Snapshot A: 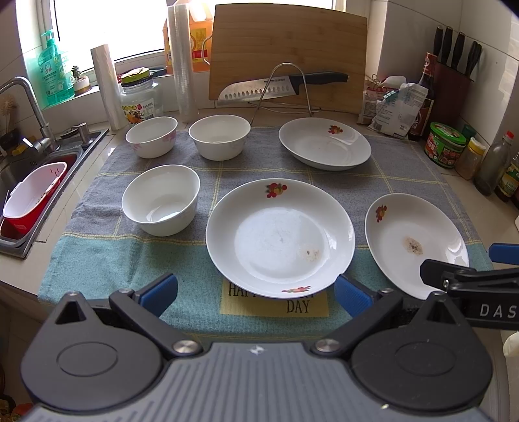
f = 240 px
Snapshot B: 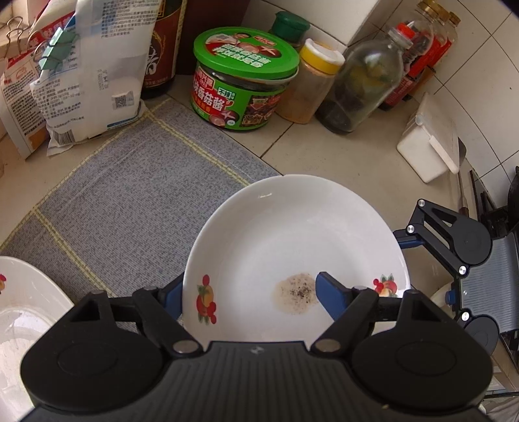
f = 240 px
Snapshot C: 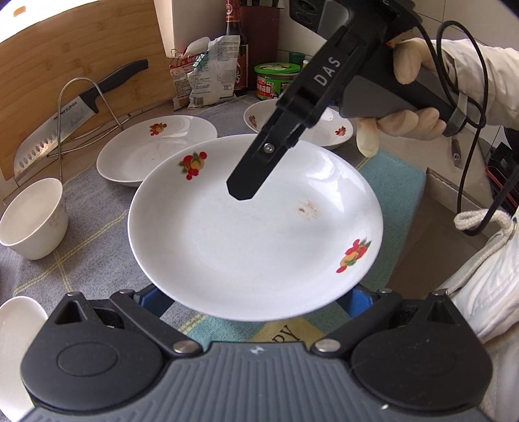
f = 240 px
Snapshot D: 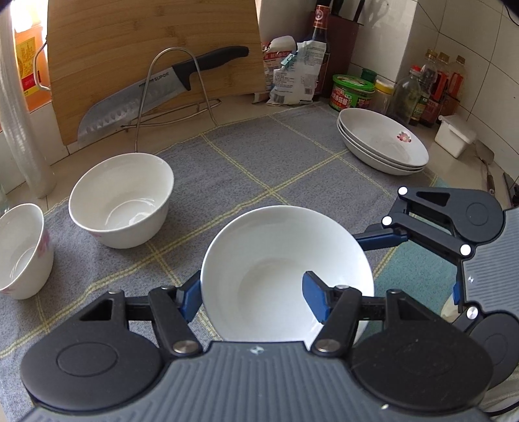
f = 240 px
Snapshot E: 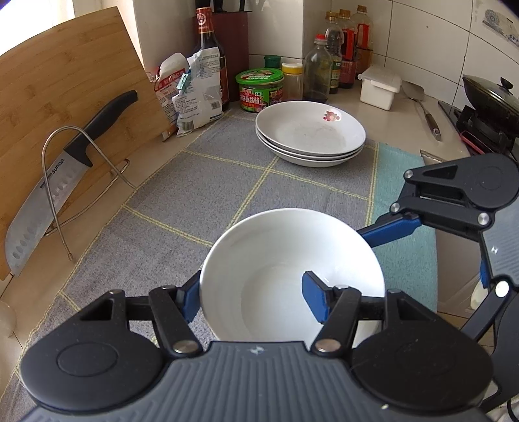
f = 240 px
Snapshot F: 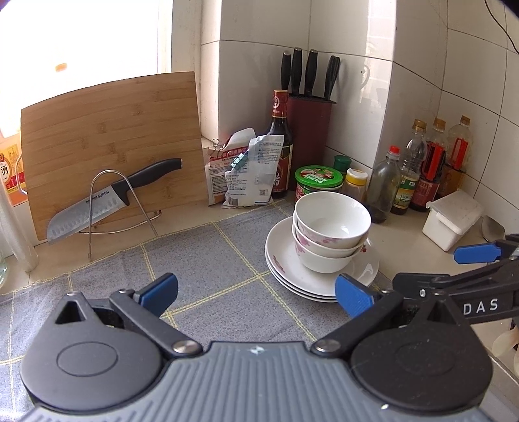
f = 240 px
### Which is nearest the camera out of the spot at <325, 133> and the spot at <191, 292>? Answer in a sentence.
The spot at <191, 292> is in front.

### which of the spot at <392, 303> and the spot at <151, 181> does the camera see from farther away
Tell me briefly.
The spot at <151, 181>, I'd say.

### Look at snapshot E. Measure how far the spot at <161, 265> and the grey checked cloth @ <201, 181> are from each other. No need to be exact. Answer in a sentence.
They're about 14 centimetres apart.

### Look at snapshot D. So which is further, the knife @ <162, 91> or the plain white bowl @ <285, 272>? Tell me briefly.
Looks like the knife.

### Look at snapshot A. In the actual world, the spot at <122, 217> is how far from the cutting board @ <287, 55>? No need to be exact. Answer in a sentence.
That's roughly 46 centimetres.

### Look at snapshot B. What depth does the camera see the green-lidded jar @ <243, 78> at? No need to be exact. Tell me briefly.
Roughly 18 centimetres from the viewpoint.

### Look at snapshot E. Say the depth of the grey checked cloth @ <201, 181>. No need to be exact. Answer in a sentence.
The depth is 34 centimetres.

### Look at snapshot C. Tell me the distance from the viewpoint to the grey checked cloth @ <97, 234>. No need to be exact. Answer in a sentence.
The grey checked cloth @ <97, 234> sits about 24 centimetres away.

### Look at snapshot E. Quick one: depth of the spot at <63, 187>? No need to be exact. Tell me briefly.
Estimated at 23 centimetres.

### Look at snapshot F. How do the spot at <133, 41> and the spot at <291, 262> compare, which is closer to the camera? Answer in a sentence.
It's the spot at <291, 262>.

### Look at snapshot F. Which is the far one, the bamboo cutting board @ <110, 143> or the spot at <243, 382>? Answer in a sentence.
That's the bamboo cutting board @ <110, 143>.

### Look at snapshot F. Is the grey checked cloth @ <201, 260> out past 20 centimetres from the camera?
Yes.

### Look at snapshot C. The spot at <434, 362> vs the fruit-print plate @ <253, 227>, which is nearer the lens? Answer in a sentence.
The spot at <434, 362> is the nearer one.

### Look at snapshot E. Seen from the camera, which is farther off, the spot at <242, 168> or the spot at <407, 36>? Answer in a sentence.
The spot at <407, 36> is deeper.

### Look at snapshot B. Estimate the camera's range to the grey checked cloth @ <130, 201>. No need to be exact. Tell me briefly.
Roughly 18 centimetres.

